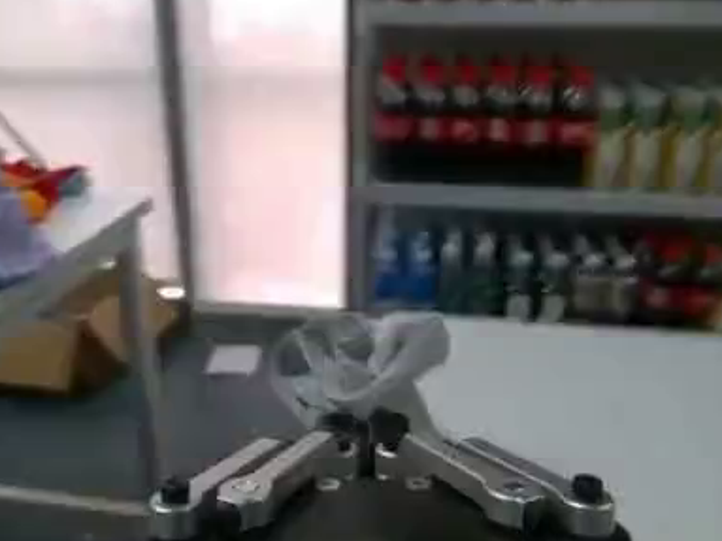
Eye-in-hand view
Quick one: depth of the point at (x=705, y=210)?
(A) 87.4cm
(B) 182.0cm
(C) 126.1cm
C
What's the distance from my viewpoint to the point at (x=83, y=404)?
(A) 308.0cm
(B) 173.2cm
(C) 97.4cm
B
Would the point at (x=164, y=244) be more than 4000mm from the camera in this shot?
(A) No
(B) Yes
A
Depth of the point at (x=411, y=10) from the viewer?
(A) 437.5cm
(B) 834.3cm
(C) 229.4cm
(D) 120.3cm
D
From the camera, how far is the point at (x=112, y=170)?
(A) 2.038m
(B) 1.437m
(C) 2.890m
A
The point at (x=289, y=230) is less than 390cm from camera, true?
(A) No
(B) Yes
B
